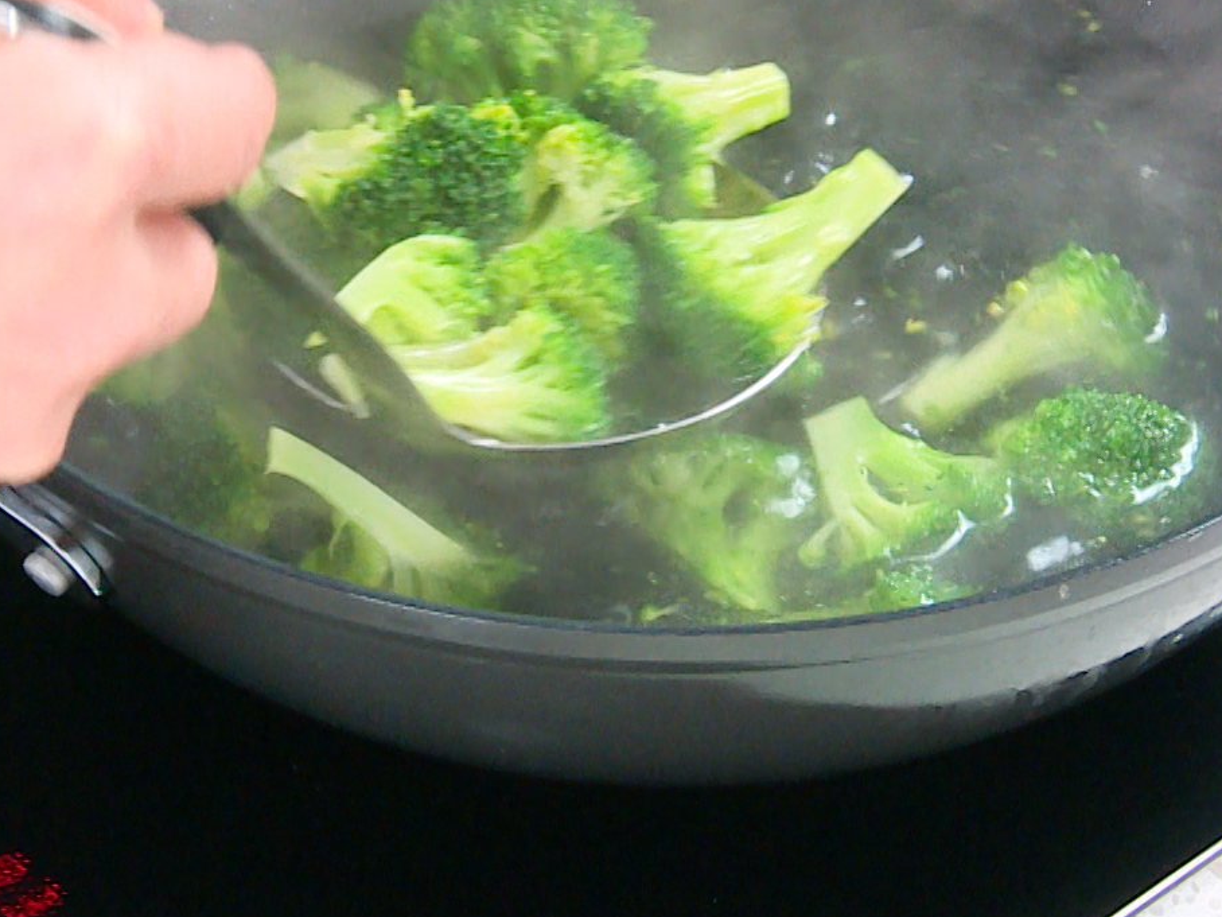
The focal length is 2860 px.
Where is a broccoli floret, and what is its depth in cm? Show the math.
Pixel: (470, 354)
Edge pixels: (351, 279), (607, 410)
Span in the image = √((607 − 351)² + (410 − 279)²) = 288 px
True span ≈ 5.4 cm
Distance from the camera = focal length × true span ÷ span in the image = 2860 × 5.4 ÷ 288 = 53.6 cm
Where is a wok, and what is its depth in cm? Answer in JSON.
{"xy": [913, 39], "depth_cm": 62.0}
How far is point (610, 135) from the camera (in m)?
0.58
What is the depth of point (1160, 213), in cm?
58.9
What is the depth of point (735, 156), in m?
0.60
